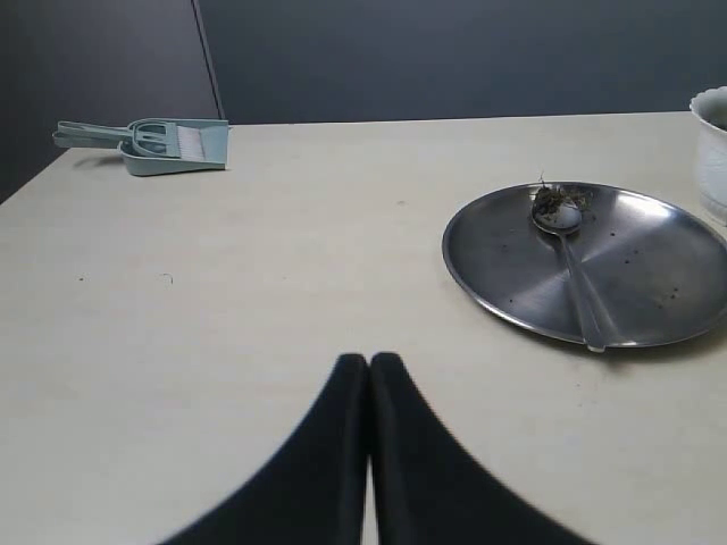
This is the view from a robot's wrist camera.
[request] The pot at (712, 153) is how far from the camera? Answer in cm.
[reply] The pot at (712, 153) lies at roughly 42.7 centimetres from the camera.
[request] Tell me how far it is between the spoon at (574, 267) and the pot at (712, 153). Answer in cm.
[reply] Measured in 3D, the distance from the spoon at (574, 267) to the pot at (712, 153) is 13.9 centimetres.
[request] Length of the straight line joining the round steel plate at (648, 273) and the spot at (249, 160)? Answer in cm.
[reply] A string stretched from the round steel plate at (648, 273) to the spot at (249, 160) would measure 40.9 centimetres.
[request] What is the distance between the spot at (536, 277) and the spot at (223, 172), measured point to point? Answer in cm.
[reply] The actual distance between the spot at (536, 277) and the spot at (223, 172) is close to 34.9 centimetres.
[request] Where along the depth axis is the spoon at (574, 267), counting from the camera? Answer in cm.
[reply] The spoon at (574, 267) appears at a camera distance of 41.6 centimetres.
[request] Let me know the depth of the spot at (726, 274). Answer in cm.
[reply] The depth at the spot at (726, 274) is 38.0 centimetres.
[request] Does the spot at (249, 160) appear closer to the camera than the round steel plate at (648, 273) in this picture? Write 1 for yes and 0 for no.
[reply] 0
